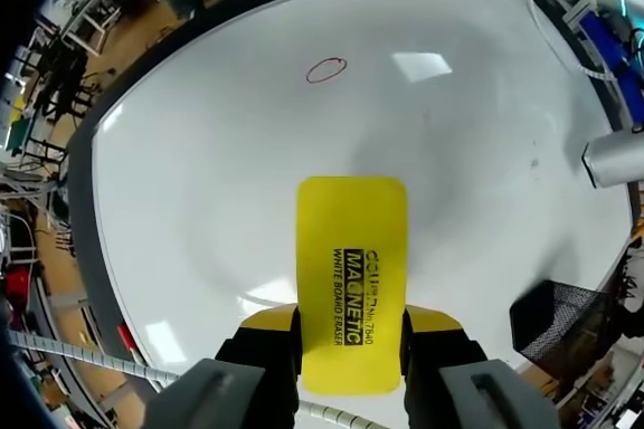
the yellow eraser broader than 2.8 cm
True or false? true
